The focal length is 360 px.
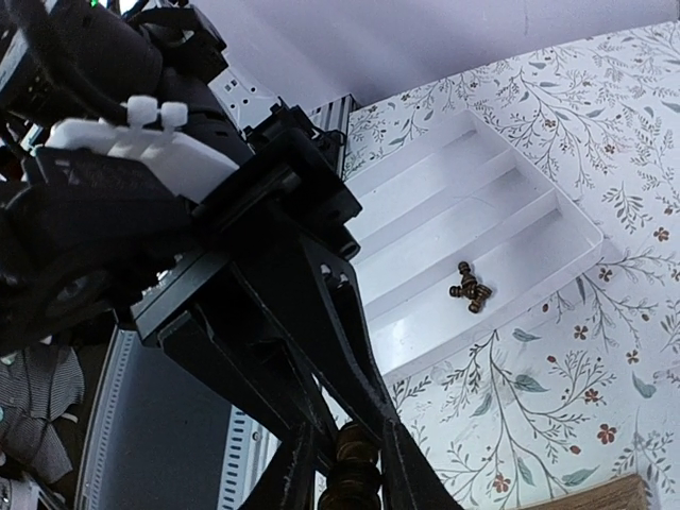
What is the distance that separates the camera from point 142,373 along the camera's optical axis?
0.554 metres

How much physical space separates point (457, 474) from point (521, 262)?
0.684 ft

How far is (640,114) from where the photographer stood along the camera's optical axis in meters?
0.328

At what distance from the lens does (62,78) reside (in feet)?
0.283

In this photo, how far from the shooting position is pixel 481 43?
55.2 cm

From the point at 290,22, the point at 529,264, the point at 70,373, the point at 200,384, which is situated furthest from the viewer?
the point at 70,373

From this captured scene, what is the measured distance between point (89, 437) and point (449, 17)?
3.474 ft

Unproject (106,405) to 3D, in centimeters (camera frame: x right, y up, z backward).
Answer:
(-46.7, -30.3, -57.2)

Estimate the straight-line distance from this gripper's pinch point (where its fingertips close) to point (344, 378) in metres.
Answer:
0.018

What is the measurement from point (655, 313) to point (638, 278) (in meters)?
0.038

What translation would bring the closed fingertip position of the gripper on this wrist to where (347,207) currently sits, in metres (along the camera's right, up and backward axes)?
(0.001, 0.071, -0.061)

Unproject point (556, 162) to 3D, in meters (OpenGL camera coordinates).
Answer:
(0.253, 0.107, -0.367)

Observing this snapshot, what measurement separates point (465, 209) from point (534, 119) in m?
0.173

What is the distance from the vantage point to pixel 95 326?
76.6 centimetres

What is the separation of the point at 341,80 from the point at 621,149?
515 millimetres

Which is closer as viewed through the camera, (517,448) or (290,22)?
(517,448)

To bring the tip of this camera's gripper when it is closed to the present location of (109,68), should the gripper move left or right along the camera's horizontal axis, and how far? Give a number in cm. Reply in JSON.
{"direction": "left", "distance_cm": 8.5}

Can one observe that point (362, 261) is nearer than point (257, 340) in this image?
No

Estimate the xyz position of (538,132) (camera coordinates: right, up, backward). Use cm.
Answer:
(25.2, 15.5, -40.2)

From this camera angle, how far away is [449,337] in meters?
0.332

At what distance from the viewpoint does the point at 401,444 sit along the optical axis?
0.078m

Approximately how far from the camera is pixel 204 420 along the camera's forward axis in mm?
429

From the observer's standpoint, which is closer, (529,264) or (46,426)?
(529,264)

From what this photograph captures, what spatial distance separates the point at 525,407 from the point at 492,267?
14.3 centimetres

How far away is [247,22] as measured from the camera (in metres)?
0.561

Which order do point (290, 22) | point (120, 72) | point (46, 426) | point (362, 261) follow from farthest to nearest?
point (46, 426) → point (290, 22) → point (362, 261) → point (120, 72)

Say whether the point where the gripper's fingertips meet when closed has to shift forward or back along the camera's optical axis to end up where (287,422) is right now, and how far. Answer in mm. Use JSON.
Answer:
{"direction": "forward", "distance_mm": 18}
